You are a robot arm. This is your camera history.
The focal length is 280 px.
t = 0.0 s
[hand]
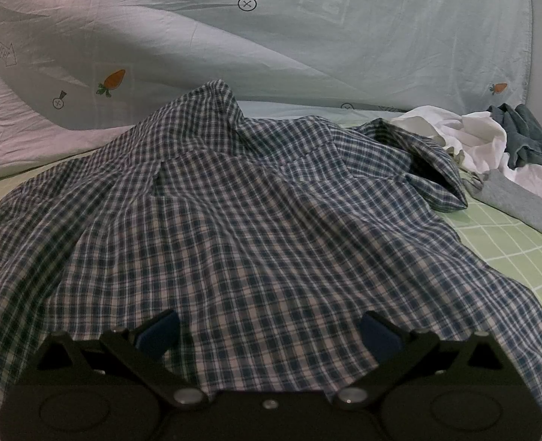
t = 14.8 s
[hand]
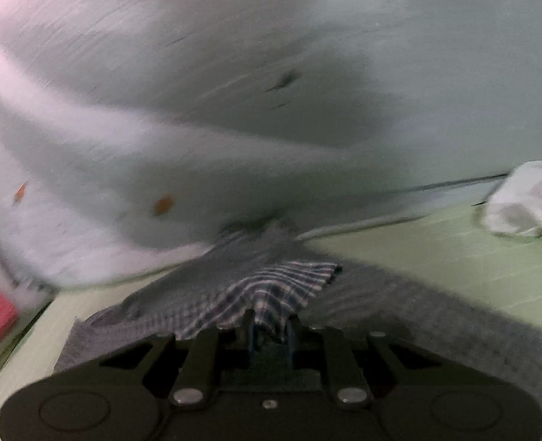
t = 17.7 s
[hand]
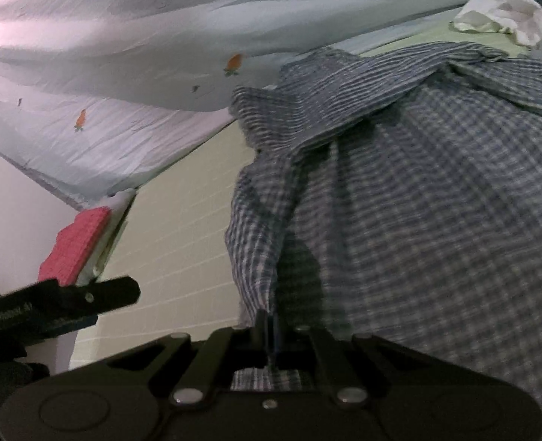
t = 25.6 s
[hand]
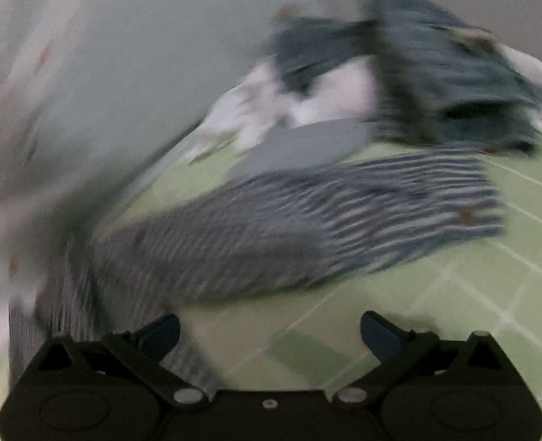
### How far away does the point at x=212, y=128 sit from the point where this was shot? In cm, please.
46 cm

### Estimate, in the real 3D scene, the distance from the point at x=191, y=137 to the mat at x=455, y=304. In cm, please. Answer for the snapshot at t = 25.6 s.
55 cm

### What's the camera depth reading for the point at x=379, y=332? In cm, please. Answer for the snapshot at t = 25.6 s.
10 cm

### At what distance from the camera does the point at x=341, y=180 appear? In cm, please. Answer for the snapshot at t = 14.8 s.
40 cm

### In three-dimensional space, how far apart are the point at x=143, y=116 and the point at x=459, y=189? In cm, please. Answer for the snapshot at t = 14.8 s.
50 cm

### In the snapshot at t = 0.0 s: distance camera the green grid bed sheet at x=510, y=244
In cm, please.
21 cm

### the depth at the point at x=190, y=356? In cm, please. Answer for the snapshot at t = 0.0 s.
12 cm

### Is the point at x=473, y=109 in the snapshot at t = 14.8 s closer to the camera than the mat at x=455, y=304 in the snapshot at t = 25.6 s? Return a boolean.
False

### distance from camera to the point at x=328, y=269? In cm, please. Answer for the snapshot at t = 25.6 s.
18 cm

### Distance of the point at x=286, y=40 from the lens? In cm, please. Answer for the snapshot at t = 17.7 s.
50 cm

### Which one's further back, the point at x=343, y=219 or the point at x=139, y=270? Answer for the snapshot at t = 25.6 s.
The point at x=139, y=270

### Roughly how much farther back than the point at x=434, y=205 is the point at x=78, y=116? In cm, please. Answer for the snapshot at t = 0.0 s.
14 cm

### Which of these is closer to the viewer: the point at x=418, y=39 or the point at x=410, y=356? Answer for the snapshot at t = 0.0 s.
The point at x=410, y=356

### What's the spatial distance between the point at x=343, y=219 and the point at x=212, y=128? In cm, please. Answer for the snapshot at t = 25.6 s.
35 cm

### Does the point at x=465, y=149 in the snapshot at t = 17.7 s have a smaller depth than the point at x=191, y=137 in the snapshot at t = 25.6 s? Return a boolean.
True

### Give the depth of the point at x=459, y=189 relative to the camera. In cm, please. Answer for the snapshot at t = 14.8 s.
37 cm

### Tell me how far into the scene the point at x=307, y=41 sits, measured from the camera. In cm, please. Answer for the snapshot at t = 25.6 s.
37 cm

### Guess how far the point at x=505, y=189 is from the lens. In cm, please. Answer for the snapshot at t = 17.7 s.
17 cm

